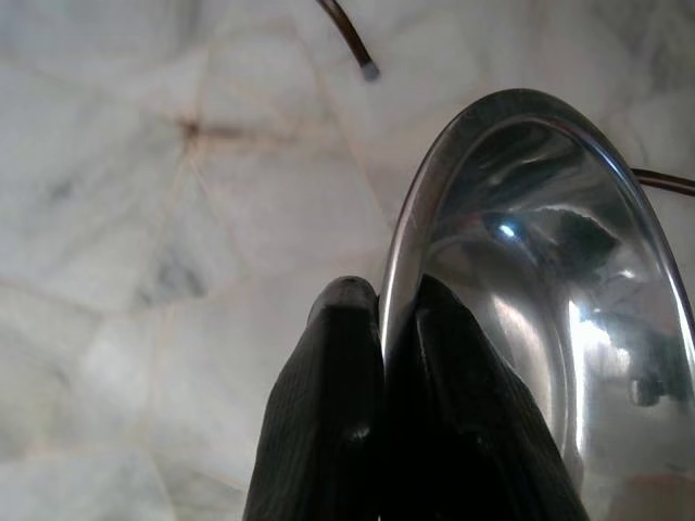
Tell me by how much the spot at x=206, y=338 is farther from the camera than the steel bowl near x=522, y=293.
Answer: ~50.1 centimetres
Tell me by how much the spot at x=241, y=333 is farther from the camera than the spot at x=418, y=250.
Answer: ~60.3 centimetres
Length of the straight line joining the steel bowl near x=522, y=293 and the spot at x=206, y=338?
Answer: ~59.0 centimetres
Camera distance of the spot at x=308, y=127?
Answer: ~73.8 centimetres
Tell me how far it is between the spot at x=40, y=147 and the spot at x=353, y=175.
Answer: ~54.3 centimetres
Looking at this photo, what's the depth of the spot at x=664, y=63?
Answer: ~82.0 centimetres
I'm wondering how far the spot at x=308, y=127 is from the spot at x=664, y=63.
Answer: ~67.6 centimetres
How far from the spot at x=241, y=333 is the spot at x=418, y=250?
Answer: ~64.1 centimetres
